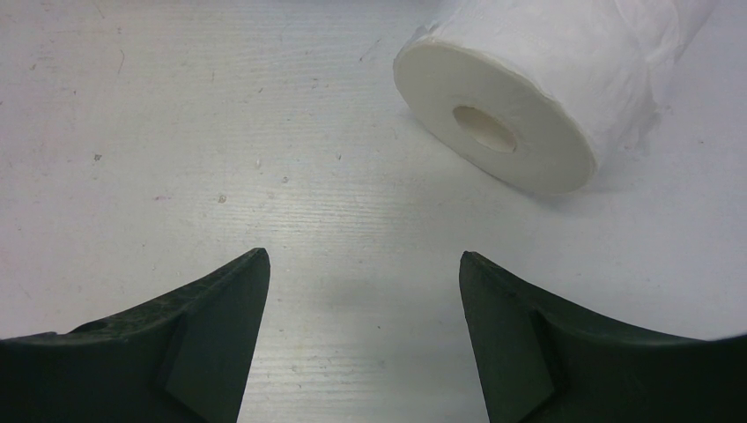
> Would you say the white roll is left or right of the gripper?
Right
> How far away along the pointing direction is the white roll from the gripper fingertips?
41 millimeters
